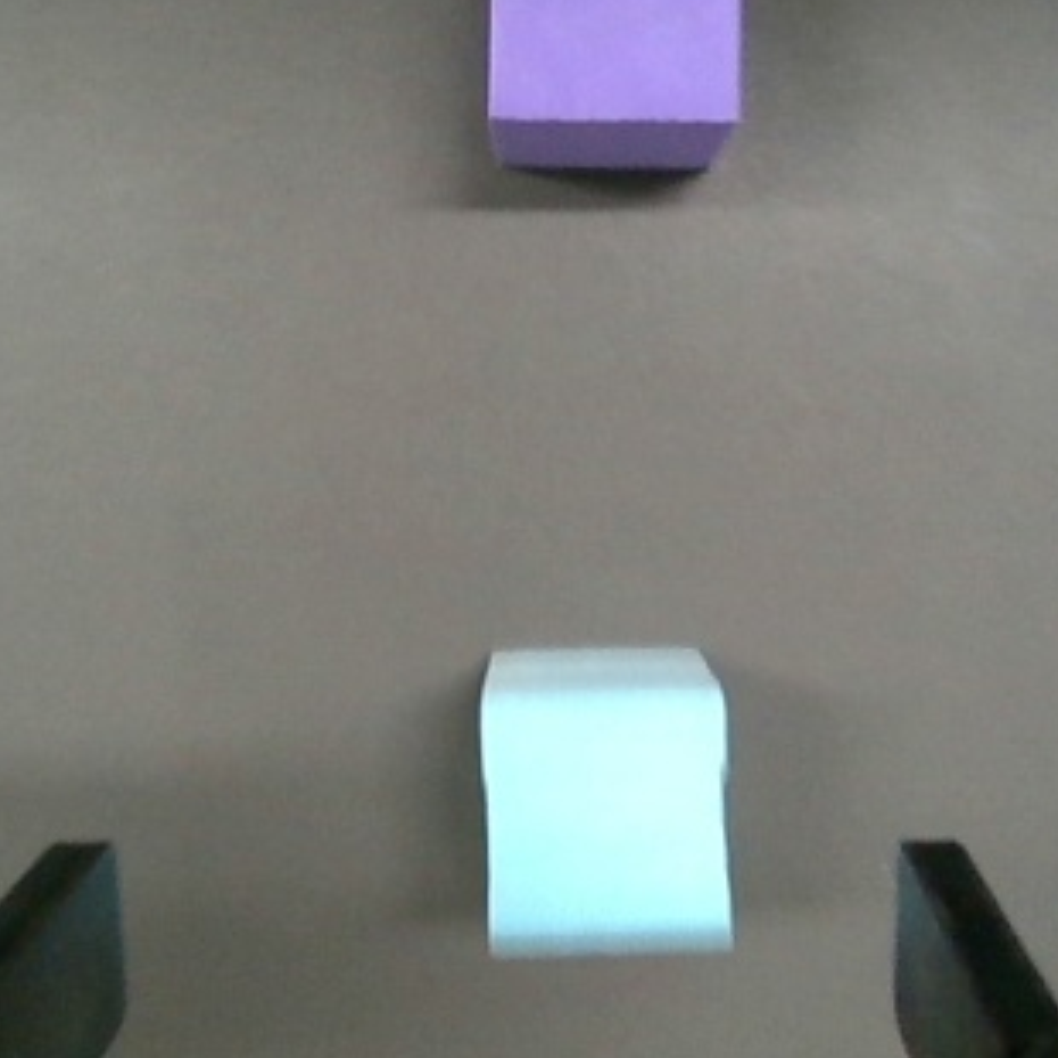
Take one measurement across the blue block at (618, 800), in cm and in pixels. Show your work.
Physical span ≈ 6.0 cm
Edges: (483, 803), (729, 798)
Apparent span = √((729 - 483)² + (803 - 798)²) = 246 px
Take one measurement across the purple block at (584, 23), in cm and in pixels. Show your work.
Physical span ≈ 6.2 cm
Edges: (490, 21), (743, 27)
Apparent span = √((743 - 490)² + (27 - 21)²) = 253 px
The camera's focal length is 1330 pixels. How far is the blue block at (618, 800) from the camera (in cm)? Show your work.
Distance = focal length × physical span / apparent span = 1330 × 6.0 / 246 = 32.4 cm
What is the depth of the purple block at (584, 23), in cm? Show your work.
Distance = focal length × physical span / apparent span = 1330 × 6.2 / 253 = 32.6 cm
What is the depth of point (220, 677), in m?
0.379
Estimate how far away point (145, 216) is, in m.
0.380
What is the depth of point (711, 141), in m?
0.347
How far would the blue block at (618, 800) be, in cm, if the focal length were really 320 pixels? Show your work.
Distance = focal length × physical span / apparent span = 320 × 6.0 / 246 = 7.8 cm
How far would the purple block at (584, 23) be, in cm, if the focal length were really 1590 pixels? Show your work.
Distance = focal length × physical span / apparent span = 1590 × 6.2 / 253 = 39.0 cm
